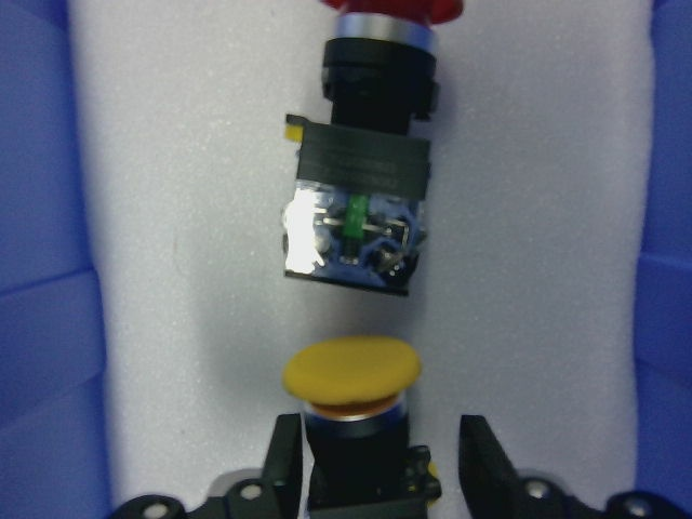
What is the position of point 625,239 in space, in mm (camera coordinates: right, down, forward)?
(88, -7, 160)

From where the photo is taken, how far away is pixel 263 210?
0.164 meters

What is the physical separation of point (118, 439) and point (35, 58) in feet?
0.380

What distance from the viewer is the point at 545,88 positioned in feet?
0.520

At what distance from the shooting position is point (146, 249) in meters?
0.164

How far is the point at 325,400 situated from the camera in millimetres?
132

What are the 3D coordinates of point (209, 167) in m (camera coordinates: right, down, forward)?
(-0.045, -0.031, 0.163)

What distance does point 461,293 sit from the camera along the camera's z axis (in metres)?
0.166

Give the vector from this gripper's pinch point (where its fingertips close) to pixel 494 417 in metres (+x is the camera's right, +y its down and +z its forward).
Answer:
(0.037, -0.005, 0.008)

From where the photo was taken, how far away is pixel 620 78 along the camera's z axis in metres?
0.155

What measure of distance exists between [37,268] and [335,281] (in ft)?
0.258

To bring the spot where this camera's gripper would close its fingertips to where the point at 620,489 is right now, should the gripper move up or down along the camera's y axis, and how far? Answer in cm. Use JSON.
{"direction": "down", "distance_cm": 1.9}

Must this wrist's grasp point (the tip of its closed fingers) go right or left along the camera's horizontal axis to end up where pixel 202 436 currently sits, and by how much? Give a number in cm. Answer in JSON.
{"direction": "left", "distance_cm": 6.1}

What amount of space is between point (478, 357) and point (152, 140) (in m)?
0.128

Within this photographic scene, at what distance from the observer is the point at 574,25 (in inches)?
6.13

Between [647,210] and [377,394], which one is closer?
[377,394]

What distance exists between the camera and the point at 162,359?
6.56 inches

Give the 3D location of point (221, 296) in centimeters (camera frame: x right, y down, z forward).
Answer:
(-4.2, 1.2, 16.6)

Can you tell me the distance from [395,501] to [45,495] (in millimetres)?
93

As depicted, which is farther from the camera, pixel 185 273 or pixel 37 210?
pixel 185 273

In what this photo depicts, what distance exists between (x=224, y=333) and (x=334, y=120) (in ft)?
0.258

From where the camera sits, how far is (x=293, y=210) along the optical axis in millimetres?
132

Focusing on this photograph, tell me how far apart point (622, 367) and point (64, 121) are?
0.188 meters

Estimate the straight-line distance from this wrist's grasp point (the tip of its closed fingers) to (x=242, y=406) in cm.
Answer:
4.9
